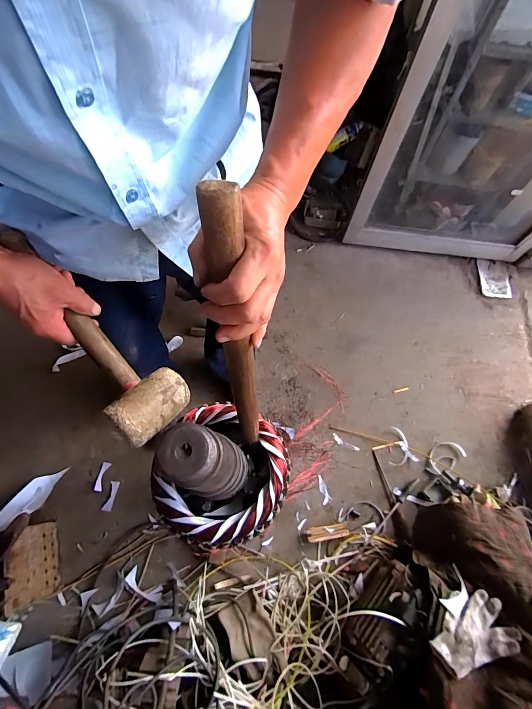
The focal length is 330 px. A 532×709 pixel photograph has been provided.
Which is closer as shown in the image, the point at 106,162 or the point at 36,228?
the point at 106,162

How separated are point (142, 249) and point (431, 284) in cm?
138.2

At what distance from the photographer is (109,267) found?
45.9cm

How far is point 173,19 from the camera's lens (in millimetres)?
180

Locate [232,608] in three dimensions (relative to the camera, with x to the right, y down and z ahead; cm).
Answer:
(-9.7, 72.8, 93.1)

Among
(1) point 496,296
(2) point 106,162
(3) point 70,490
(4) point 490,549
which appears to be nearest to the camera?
(2) point 106,162

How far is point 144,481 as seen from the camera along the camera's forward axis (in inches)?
42.55

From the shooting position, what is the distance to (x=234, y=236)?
0.845ft

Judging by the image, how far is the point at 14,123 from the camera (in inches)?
8.23

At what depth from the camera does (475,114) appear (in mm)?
1103

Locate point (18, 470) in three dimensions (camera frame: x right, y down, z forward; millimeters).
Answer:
(-800, 376, 1069)

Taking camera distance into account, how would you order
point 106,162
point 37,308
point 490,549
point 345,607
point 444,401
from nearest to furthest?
point 106,162, point 37,308, point 490,549, point 345,607, point 444,401

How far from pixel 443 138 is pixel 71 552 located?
5.994ft

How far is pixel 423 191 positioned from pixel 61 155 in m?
1.483

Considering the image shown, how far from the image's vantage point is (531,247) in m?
1.374

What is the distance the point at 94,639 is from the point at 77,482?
1.389 feet

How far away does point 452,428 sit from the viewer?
116.9cm

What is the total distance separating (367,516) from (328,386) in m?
0.451

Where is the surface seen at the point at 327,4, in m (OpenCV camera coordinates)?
(0.052, -0.295, 0.279)

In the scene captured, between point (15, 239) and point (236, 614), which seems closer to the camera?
point (15, 239)

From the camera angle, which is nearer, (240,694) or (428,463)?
(240,694)

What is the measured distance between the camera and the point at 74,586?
3.169ft

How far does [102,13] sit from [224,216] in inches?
4.51
